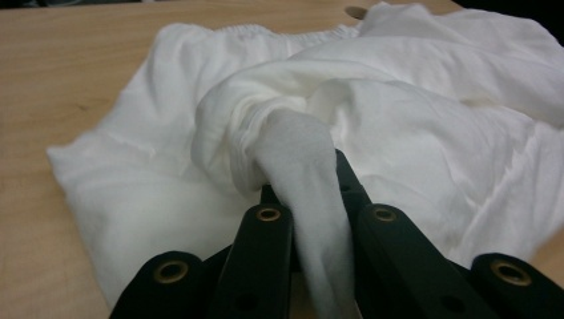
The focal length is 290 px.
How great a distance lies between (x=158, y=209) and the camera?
0.174 metres

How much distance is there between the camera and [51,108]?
0.255m

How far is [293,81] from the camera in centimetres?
18.7

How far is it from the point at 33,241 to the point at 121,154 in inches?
3.08

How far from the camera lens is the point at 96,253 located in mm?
161

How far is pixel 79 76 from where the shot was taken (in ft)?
0.931

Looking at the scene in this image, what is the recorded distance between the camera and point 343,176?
96 mm

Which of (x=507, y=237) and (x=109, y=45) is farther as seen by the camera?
(x=109, y=45)

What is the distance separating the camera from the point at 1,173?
8.36 inches

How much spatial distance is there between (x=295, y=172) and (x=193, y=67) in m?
0.188

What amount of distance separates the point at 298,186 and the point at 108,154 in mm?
164

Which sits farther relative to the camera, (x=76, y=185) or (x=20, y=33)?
(x=20, y=33)

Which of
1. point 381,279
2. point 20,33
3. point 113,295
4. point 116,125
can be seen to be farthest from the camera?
point 20,33

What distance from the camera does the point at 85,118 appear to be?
251 millimetres

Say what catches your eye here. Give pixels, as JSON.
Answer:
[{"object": "garment", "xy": [424, 133]}]

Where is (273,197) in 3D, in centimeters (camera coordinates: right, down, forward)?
(-0.3, 1.2, 9.3)

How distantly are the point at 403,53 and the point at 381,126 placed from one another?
0.339ft

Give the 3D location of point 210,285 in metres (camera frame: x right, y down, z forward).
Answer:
(-0.016, 0.028, 0.065)
